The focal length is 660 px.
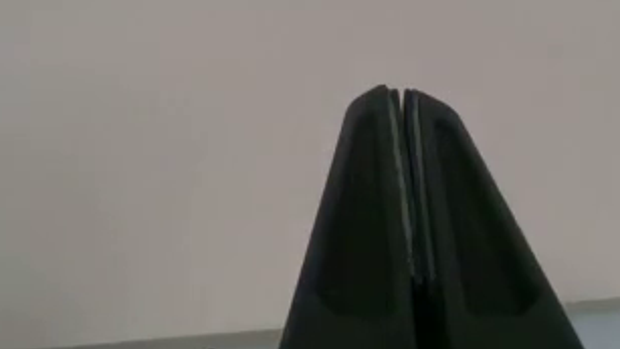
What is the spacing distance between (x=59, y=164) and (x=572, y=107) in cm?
25.4

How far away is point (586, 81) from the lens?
0.339 meters

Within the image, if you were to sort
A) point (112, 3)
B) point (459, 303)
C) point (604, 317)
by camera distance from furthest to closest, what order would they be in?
1. point (112, 3)
2. point (604, 317)
3. point (459, 303)

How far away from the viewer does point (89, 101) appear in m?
0.334

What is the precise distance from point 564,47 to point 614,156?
0.239 feet

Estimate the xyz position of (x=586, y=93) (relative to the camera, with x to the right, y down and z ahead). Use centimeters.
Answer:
(14.5, -4.2, 33.5)

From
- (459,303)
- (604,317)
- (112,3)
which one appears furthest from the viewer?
(112,3)

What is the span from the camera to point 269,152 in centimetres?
31.9

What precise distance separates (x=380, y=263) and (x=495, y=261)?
15 mm

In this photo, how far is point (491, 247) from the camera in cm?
8.4

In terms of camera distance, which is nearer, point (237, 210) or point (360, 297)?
point (360, 297)

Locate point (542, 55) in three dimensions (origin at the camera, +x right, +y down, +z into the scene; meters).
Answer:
(0.127, -0.065, 0.349)

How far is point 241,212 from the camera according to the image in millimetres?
302

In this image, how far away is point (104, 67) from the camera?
347 millimetres

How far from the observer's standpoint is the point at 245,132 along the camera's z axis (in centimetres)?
32.4

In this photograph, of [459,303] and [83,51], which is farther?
[83,51]

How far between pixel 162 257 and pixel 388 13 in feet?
0.602

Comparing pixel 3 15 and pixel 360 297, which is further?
pixel 3 15

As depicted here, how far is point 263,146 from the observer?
32.0 cm

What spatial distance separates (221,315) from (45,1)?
214mm

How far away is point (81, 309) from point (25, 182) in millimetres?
69

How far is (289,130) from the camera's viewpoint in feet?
1.066

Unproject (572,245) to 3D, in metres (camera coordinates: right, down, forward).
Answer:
(0.118, 0.032, 0.291)
